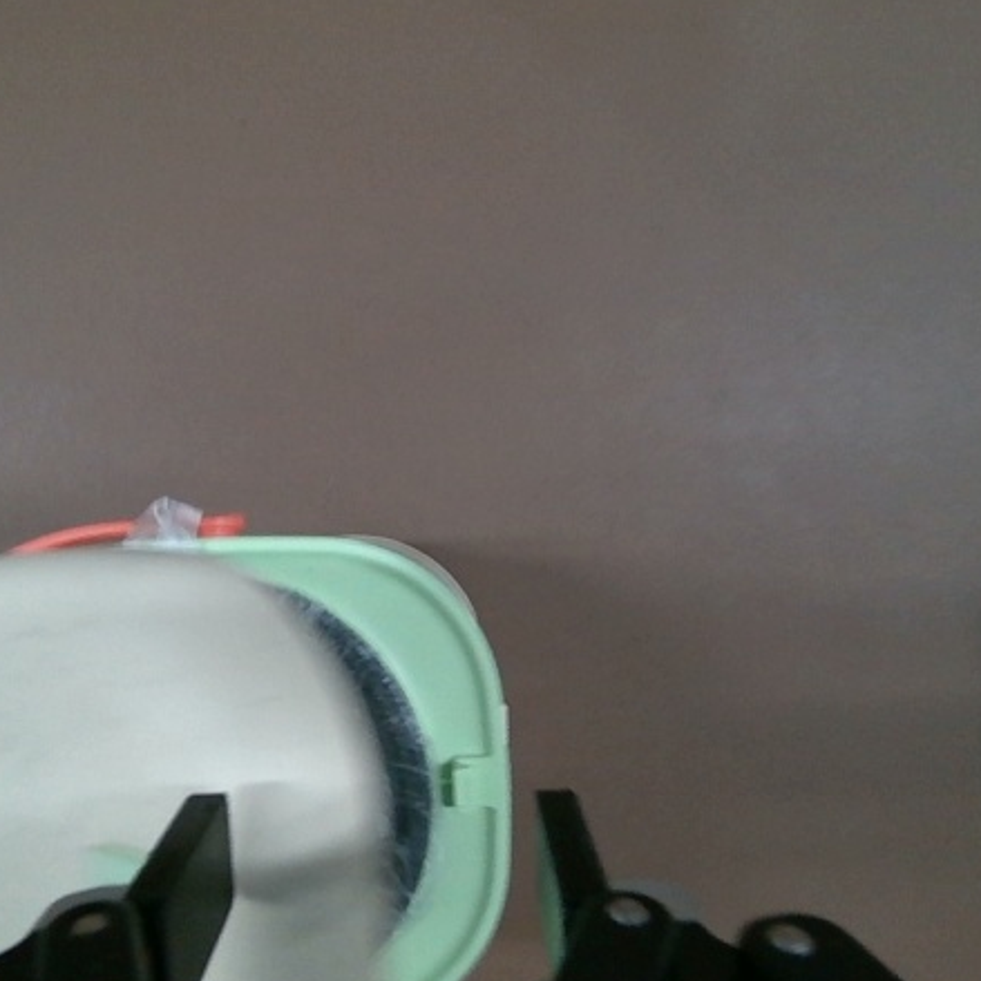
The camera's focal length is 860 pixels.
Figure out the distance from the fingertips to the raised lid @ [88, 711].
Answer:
approximately 6.8 centimetres
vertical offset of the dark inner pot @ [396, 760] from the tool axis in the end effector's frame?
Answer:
down: 3.1 centimetres
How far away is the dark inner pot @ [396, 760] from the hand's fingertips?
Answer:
approximately 9.7 centimetres
